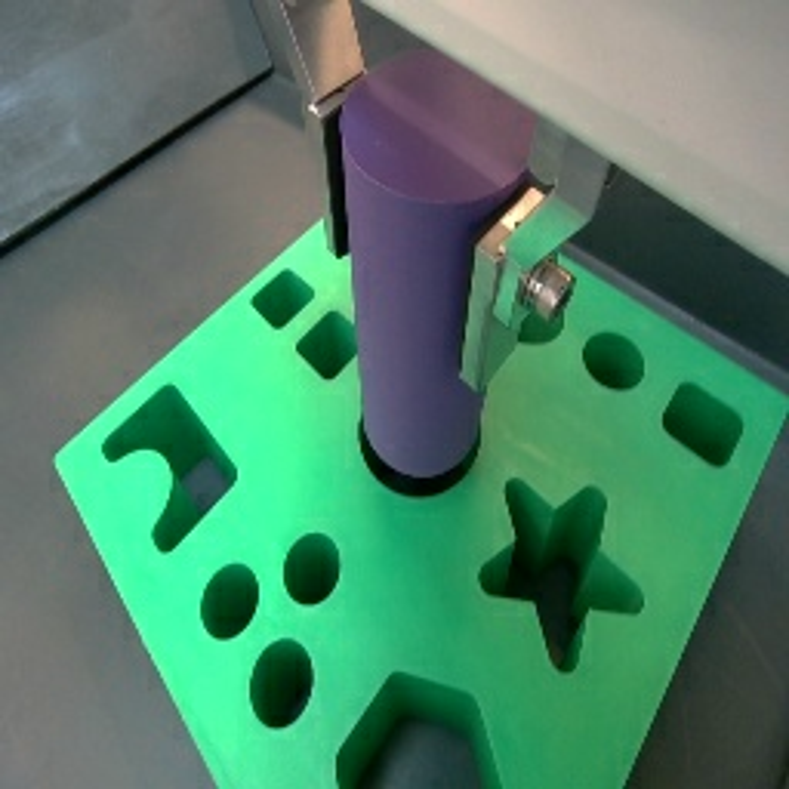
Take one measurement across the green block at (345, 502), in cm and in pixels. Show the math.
Actual span ~ 24.3 cm
Opposite edges: (118, 402), (679, 649)
Span in pixels = sqrt((679 - 118)**2 + (649 - 402)**2) = 613 px
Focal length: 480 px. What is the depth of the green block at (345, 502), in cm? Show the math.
Depth = focal length * actual span / span in pixels = 480 * 24.3 / 613 = 19.0 cm
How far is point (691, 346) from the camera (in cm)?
21.7
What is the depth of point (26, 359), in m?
0.322
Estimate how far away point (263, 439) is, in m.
0.211
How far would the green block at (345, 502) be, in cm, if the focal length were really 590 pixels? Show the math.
Depth = focal length * actual span / span in pixels = 590 * 24.3 / 613 = 23.4 cm
